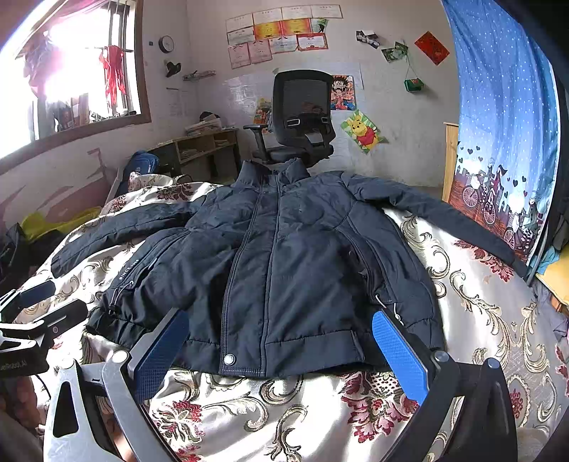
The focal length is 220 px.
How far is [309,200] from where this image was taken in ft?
1.729

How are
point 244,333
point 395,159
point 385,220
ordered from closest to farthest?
point 244,333, point 385,220, point 395,159

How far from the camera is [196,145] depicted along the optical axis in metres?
1.319

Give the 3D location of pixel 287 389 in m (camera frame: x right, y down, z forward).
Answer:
(0.008, 0.161, 0.209)

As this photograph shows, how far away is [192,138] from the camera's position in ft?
4.063

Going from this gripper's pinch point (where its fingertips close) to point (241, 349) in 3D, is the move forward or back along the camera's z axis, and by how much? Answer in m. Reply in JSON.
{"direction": "forward", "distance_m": 0.107}

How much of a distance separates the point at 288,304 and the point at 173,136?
6.102 ft

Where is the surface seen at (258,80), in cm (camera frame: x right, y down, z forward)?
(-21.2, -161.4, 166.2)

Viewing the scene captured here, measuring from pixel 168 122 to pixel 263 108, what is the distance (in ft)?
3.014

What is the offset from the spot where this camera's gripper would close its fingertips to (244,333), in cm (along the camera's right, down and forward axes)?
(-4.5, 6.8, 11.9)

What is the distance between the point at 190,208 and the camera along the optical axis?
2.077ft

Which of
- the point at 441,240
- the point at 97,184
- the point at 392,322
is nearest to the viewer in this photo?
the point at 392,322

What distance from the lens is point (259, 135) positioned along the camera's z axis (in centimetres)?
123.1

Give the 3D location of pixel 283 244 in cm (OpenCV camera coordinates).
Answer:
(0.5, -0.4, 36.9)

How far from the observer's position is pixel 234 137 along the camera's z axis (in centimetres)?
191.4

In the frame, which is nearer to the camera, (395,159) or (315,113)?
(315,113)

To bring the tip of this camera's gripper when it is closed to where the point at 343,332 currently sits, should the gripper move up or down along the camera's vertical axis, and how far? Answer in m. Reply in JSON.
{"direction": "down", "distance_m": 0.056}

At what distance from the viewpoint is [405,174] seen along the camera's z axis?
1923 mm

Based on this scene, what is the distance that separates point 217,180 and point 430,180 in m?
2.213

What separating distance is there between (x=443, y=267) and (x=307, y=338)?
0.817ft

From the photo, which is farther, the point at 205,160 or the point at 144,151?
the point at 205,160

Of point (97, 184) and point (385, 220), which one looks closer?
point (385, 220)

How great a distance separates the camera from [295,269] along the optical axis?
29.5 centimetres

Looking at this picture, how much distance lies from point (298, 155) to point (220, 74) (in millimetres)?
1450

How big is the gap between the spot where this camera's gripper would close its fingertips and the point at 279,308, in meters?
0.131

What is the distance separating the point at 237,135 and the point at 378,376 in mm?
2282

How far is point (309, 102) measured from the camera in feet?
3.665
